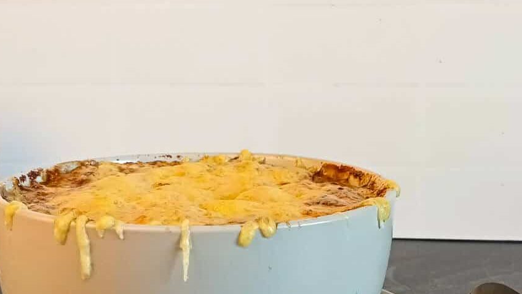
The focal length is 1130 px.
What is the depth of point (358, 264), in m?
0.390
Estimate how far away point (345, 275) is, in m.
0.387
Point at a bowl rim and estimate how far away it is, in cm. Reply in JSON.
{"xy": [204, 229], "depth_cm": 35.9}
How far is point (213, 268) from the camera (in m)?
0.362
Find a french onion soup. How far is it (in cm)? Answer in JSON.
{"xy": [193, 197], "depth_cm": 41.4}
